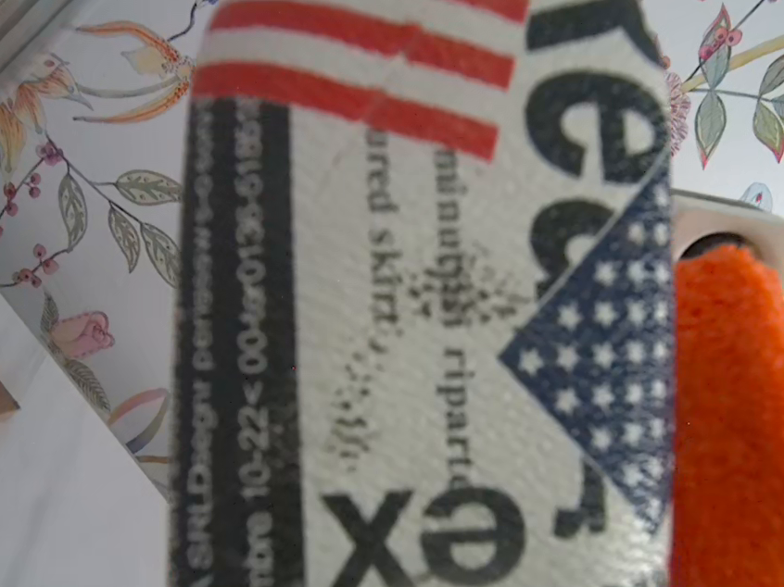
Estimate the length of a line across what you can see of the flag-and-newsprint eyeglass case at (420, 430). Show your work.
Real span ≈ 5.2 cm
Opposite edges: (174, 425), (670, 437)
Span in the image = √((670 − 174)² + (437 − 425)²) = 496 px
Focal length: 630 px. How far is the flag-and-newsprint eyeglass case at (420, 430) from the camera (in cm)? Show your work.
Depth = focal length × real span / span in the image = 630 × 5.2 / 496 = 6.6 cm
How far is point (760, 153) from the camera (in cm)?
63.8
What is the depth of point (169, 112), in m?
0.661
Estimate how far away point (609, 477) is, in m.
0.065
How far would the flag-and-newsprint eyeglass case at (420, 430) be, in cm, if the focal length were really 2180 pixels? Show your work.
Depth = focal length × real span / span in the image = 2180 × 5.2 / 496 = 22.9 cm
